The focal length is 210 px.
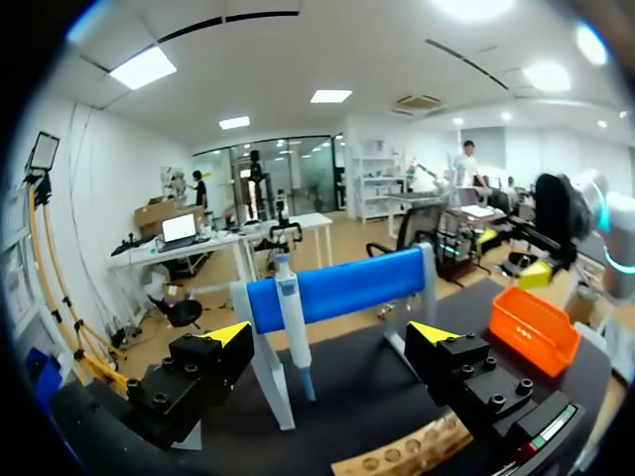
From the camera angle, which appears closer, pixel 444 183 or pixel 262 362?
pixel 262 362

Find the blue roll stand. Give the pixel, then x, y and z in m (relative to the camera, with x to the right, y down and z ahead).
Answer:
(337, 286), at (0.013, 0.050, 0.276)

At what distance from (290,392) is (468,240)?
273.7 cm

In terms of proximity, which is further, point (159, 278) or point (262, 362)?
point (159, 278)

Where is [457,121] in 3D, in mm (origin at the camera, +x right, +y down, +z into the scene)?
(3210, -3129, 3760)

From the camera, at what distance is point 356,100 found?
327.0cm

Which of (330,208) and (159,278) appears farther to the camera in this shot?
(330,208)

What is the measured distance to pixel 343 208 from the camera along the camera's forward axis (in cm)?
598.6

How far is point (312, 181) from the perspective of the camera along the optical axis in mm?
5636

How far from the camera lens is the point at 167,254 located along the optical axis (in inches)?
54.28

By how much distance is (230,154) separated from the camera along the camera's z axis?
4.821m

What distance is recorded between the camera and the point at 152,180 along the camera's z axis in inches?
99.59

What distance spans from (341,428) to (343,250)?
292.7cm

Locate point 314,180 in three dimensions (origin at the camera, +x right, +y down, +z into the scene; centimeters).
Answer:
(-37.8, -186.7, 564.6)

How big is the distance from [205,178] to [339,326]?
5270 millimetres

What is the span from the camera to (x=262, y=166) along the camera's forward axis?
5163 millimetres

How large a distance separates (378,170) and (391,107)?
151.7cm

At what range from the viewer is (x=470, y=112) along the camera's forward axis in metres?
2.891
